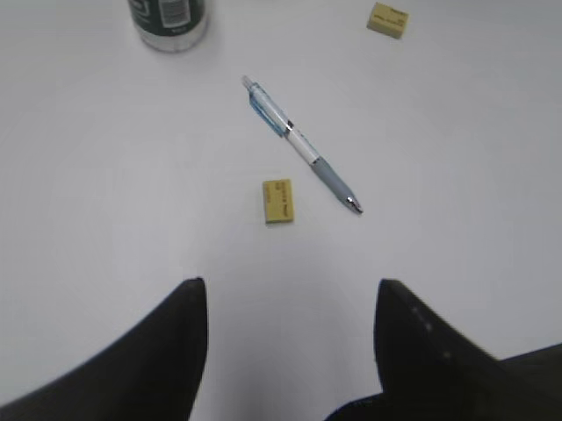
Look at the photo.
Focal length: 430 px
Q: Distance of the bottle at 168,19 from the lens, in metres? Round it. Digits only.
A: 0.32
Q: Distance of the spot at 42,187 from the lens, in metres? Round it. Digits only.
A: 0.32
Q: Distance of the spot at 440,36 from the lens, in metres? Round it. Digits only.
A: 0.40
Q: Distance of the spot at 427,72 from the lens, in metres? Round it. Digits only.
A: 0.39
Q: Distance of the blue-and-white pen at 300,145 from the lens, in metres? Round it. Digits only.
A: 0.34
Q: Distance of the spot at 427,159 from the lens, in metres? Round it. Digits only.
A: 0.36
